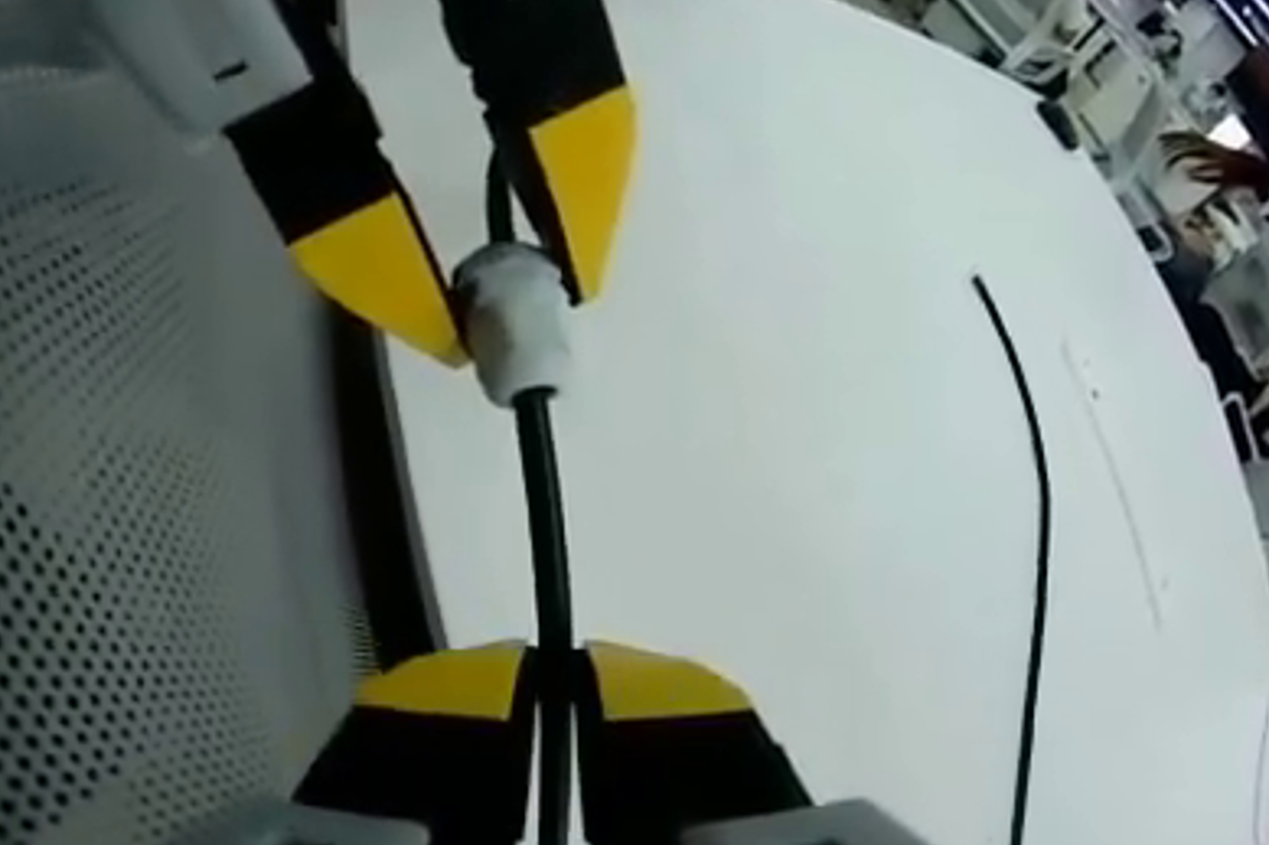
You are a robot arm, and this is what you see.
What would you say the width of the gland near (507, 321) is? Use millimetres.
Answer:
19 millimeters
Distance of the gland near (507, 321) from the lens?
A) 69 millimeters
B) 203 millimeters
C) 118 millimeters
Answer:
C
